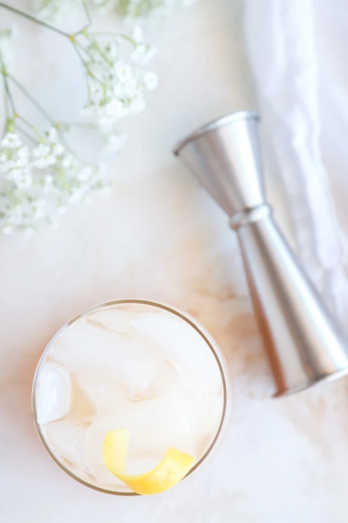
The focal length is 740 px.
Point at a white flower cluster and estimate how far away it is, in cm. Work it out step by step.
Position in the image: (116, 78)
Edges: (110, 124), (120, 36)
Size in pixels = √((120 - 110)² + (124 - 36)²) = 89 px
Real size ≈ 3.9 cm
Depth = focal length × real size / size in pixels = 740 × 3.9 / 89 = 32.4 cm
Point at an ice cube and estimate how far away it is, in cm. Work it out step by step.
Position in the image: (107, 356)
Edges: (57, 340), (156, 373)
Size in pixels = √((156 - 57)² + (373 - 340)²) = 104 px
Real size ≈ 4.4 cm
Depth = focal length × real size / size in pixels = 740 × 4.4 / 104 = 31.3 cm
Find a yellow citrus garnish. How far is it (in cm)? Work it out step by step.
Position in the image: (148, 478)
Edges: (103, 451), (182, 478)
Size in pixels = √((182 - 103)² + (478 - 451)²) = 83 px
Real size ≈ 3.4 cm
Depth = focal length × real size / size in pixels = 740 × 3.4 / 83 = 30.3 cm
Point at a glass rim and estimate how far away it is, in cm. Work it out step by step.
Position in the image: (120, 302)
Edges: (35, 422), (220, 349)
Size in pixels = √((220 - 35)² + (422 - 349)²) = 199 px
Real size ≈ 8.5 cm
Depth = focal length × real size / size in pixels = 740 × 8.5 / 199 = 31.6 cm
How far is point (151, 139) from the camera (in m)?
0.365
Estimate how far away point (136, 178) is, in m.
0.365
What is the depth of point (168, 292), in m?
0.360
